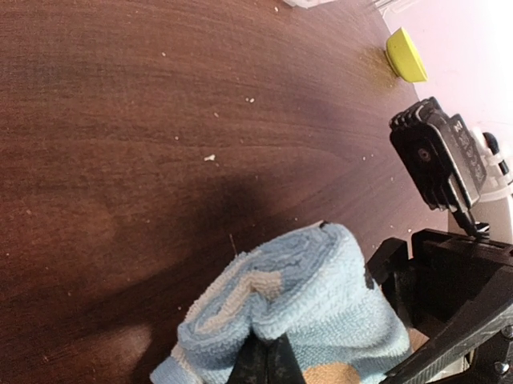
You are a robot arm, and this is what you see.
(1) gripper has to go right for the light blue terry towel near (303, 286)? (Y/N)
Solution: Y
